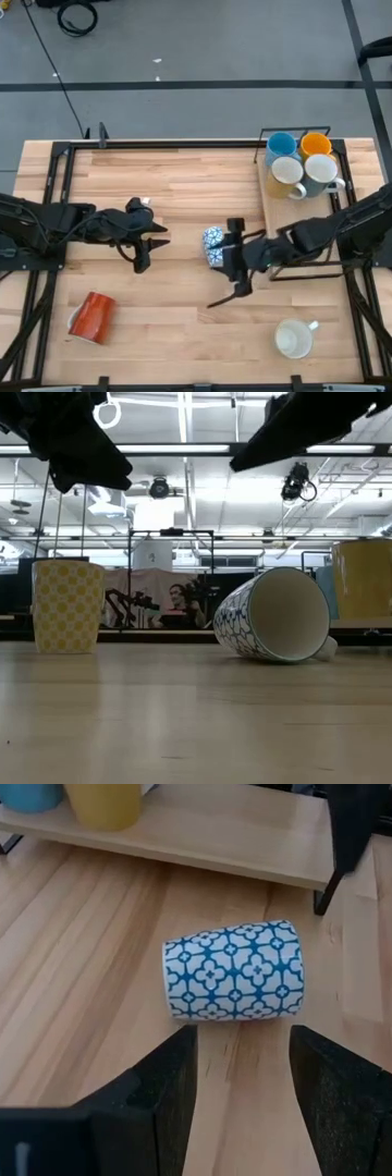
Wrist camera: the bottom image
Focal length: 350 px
[request] What's the minimum gripper opening that fits around the blue-and-white patterned mug near (234,971) (cm)?
[reply] 7.5
[request] How far does the blue-and-white patterned mug near (234,971) extend at its longest (cm)?
[reply] 10.6
[request] Checking: how far is the blue-and-white patterned mug near (234,971) from my camera right now (cm)?
[reply] 26.5
